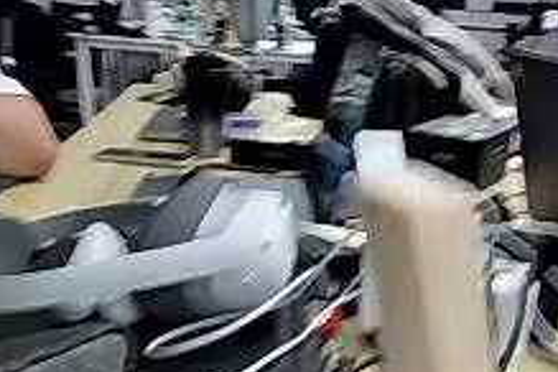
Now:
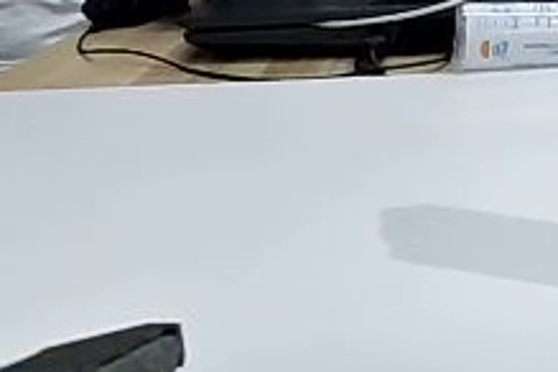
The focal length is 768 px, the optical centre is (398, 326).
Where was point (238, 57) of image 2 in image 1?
out of view
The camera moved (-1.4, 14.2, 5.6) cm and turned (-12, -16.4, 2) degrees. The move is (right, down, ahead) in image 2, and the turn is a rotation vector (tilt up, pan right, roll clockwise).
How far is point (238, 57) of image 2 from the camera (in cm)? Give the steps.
Same point in image 1: out of view, so can't triangulate
Depth ≈ 55.8 cm
